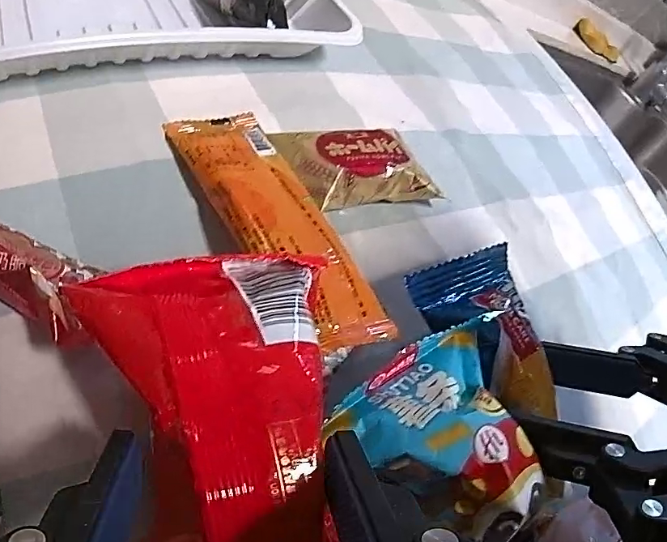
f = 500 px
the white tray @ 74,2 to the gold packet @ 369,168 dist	20 centimetres
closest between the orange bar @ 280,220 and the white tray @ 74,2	The orange bar
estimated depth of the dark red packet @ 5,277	12 centimetres
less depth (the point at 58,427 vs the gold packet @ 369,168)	The point at 58,427
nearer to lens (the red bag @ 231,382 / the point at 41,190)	The red bag @ 231,382
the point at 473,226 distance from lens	27 centimetres
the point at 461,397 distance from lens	15 centimetres
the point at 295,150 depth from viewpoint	22 centimetres
